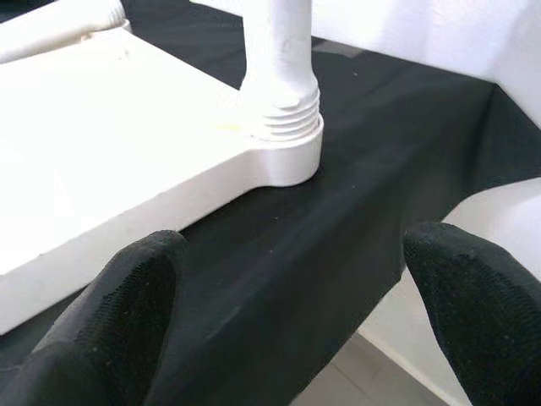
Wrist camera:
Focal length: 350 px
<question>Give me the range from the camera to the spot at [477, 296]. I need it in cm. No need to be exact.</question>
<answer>Its depth is about 7 centimeters.</answer>
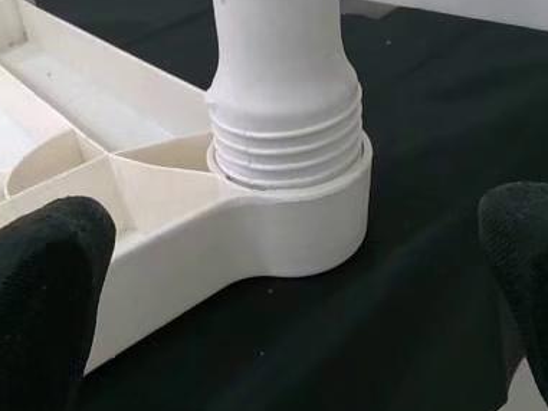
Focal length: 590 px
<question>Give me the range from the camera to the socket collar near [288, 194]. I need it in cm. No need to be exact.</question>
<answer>Its depth is about 21 centimeters.</answer>
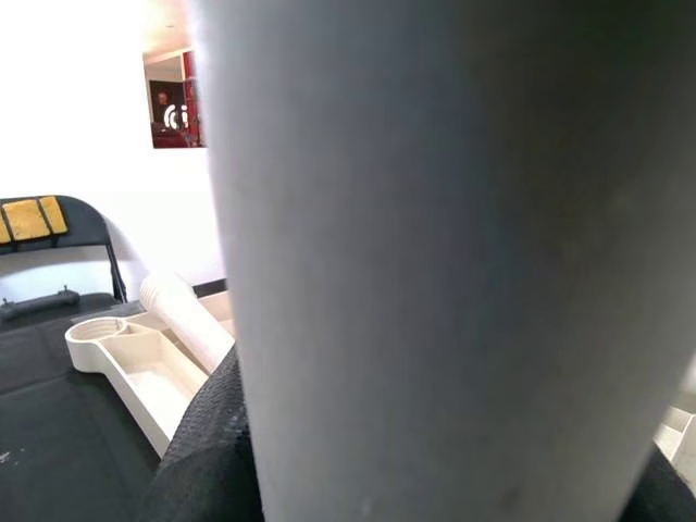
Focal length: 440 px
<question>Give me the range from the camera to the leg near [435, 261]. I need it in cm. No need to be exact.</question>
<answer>Its depth is about 5 centimeters.</answer>
